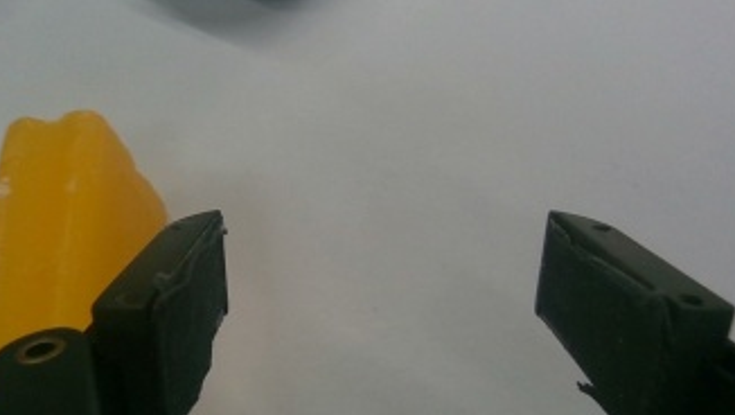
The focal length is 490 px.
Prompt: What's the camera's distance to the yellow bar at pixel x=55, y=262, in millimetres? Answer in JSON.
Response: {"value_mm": 124}

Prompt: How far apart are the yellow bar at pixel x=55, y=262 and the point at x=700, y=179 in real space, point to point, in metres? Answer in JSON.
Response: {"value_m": 0.242}

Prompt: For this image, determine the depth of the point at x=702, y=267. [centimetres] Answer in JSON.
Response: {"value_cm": 19.5}

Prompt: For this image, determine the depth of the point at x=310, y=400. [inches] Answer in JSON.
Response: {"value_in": 6.8}

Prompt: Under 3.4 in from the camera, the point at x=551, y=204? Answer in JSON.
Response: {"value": false}

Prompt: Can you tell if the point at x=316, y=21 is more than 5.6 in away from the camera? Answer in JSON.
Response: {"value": true}

